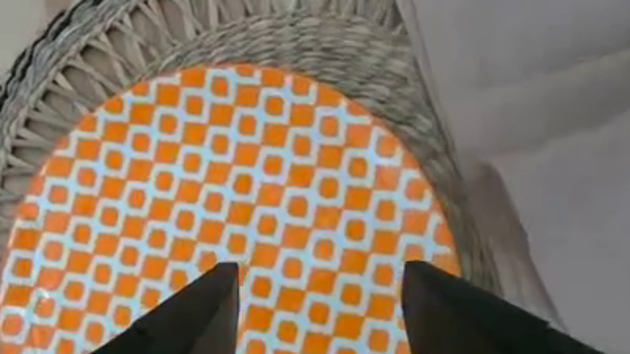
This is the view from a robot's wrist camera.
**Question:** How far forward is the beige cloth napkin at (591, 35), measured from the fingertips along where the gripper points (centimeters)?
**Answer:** 15.4 cm

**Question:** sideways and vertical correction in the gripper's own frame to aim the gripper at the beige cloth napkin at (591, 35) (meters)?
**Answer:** right: 0.140 m, then up: 0.042 m

